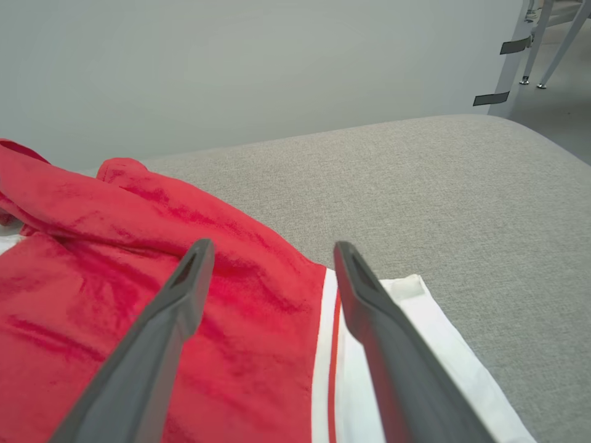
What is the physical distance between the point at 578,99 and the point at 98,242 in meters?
1.962

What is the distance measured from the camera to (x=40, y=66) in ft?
1.590

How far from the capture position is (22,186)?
0.758ft

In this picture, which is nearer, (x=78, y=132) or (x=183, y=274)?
(x=183, y=274)

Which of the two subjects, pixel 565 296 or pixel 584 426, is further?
pixel 565 296

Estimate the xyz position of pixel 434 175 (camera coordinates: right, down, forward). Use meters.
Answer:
(0.137, -0.045, 0.314)

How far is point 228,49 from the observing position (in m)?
0.508

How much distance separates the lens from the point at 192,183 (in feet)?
1.091

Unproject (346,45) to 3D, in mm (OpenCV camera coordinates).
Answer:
(87, -305, 530)

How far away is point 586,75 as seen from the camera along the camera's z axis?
5.258 ft

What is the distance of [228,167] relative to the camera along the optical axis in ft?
1.175

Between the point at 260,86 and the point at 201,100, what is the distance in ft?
0.387

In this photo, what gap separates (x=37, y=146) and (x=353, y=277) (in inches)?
30.65

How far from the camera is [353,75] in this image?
56.4 centimetres

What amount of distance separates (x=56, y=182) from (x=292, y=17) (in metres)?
0.440

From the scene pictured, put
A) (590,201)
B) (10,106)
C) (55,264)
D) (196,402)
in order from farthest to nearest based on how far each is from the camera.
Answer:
(10,106)
(590,201)
(55,264)
(196,402)

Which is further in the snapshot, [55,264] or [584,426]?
[55,264]

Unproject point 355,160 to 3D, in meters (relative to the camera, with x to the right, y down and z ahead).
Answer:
(0.066, -0.067, 0.344)

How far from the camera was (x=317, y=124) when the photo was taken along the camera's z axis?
2.029 feet

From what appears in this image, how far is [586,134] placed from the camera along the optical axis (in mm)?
1239

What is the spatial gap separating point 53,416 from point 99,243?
0.122 meters

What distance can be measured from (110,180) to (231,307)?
0.216m

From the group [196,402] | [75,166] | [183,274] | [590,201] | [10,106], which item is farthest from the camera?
[75,166]
